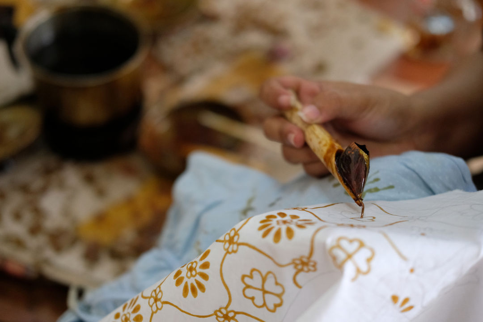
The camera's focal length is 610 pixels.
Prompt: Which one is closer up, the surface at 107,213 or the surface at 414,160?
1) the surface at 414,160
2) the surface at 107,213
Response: 1)

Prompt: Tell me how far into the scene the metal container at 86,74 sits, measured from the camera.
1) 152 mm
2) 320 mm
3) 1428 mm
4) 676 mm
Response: 4)

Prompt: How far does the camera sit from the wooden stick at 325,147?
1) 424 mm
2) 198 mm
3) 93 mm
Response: 1)

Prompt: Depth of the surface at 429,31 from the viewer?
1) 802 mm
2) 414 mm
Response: 1)

